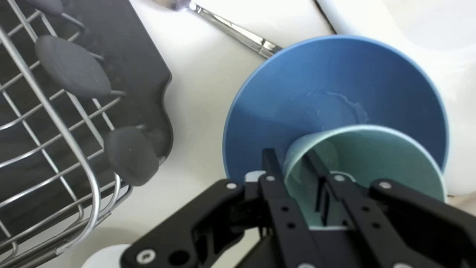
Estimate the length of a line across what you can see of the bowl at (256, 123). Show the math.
Real size ≈ 15.3 cm
Opposite edges: (229, 110), (439, 100)
Size in the image = √((439 - 229)² + (110 - 100)²) = 210 px
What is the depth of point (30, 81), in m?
0.169
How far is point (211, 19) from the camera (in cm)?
26.1
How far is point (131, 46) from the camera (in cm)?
25.9
